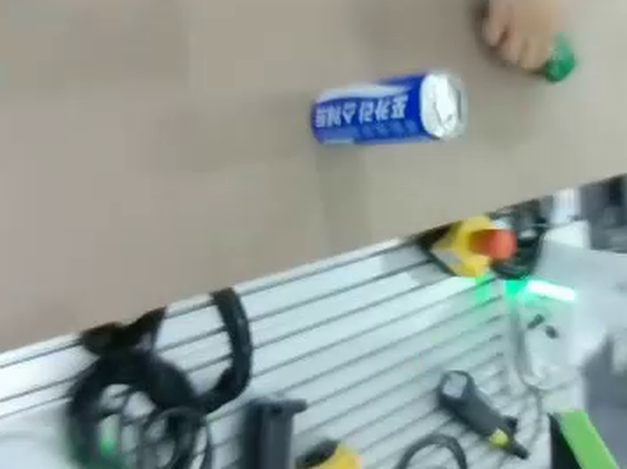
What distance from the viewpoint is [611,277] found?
831 millimetres

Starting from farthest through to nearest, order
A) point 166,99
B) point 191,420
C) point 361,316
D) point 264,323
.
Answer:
point 361,316, point 264,323, point 191,420, point 166,99

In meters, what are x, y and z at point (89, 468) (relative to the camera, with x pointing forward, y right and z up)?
(0.505, -0.195, -0.200)

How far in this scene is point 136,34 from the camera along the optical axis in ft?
1.458

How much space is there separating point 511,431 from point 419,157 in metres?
0.506

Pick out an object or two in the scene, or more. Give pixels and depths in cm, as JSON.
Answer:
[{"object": "green can", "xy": [555, 62], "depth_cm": 69.2}, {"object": "blue can", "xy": [389, 110], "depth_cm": 46.6}]

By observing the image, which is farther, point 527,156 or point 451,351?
point 451,351

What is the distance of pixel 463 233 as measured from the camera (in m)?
0.771

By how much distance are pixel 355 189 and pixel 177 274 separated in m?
0.188

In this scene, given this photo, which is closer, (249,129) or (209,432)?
(249,129)

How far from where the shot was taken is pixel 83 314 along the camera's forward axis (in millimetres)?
435

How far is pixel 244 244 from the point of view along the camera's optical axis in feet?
1.686

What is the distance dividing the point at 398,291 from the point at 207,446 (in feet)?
1.013

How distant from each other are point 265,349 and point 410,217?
21.1cm

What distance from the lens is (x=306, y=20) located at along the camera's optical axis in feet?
1.750

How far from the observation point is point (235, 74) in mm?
497

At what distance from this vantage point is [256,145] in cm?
51.4

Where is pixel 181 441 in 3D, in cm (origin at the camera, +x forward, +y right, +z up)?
(58.8, -12.9, -20.0)
